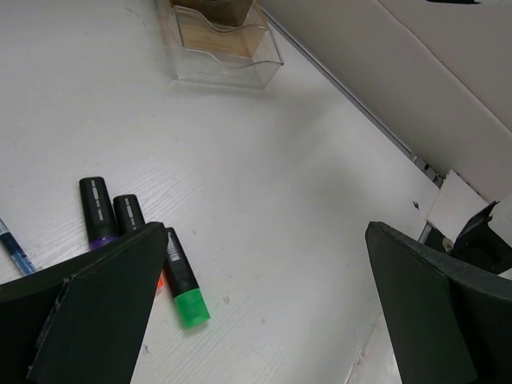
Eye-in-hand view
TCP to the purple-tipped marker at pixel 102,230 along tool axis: 9.4 centimeters
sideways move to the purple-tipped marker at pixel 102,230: Left: 16.4 centimeters
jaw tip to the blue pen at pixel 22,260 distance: 26.2 centimeters
